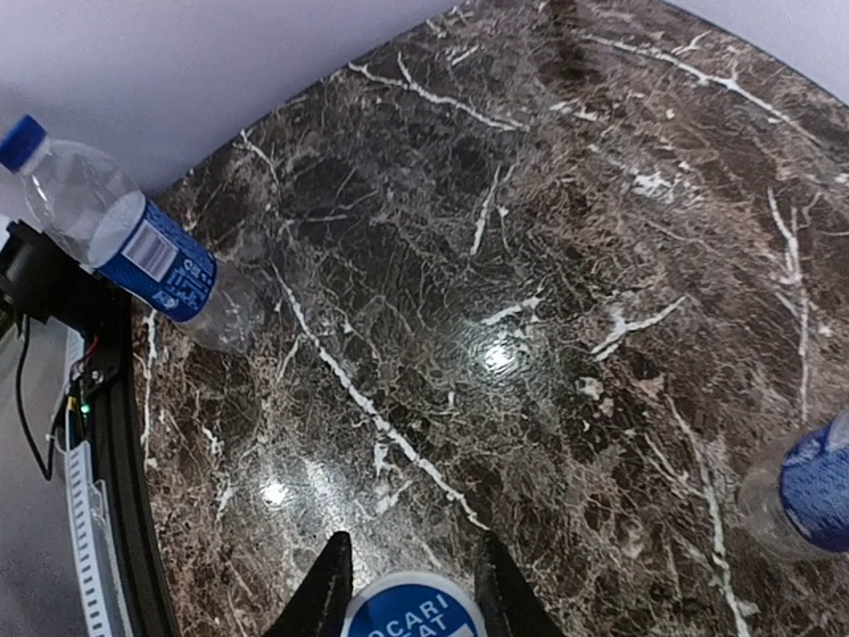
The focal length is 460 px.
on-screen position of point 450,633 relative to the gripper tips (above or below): below
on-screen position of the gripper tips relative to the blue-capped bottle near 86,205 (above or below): below
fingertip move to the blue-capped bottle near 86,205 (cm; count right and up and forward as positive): (-18, 6, 15)
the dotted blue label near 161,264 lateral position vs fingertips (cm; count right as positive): -16
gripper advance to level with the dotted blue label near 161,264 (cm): 18
